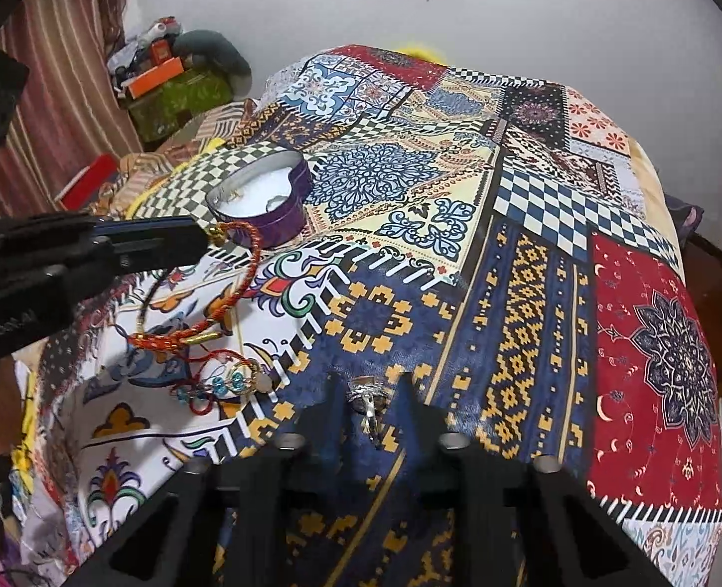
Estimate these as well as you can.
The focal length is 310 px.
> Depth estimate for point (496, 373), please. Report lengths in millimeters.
roughly 121 mm
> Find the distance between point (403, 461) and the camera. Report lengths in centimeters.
roughly 9.9 cm
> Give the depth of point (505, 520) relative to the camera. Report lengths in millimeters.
roughly 47 mm
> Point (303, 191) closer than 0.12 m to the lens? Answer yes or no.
no
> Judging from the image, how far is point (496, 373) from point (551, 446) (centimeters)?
roughly 4.4 cm
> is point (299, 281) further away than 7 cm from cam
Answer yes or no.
yes
